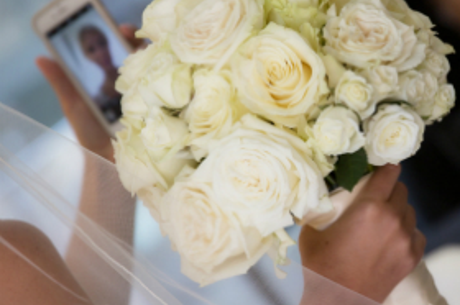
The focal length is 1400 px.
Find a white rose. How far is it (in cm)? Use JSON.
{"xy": [263, 176], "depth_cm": 93.0}
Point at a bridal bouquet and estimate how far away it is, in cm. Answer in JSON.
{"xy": [280, 113], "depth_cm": 95.1}
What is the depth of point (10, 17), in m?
2.155
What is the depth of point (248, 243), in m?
0.961
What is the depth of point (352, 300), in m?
1.022
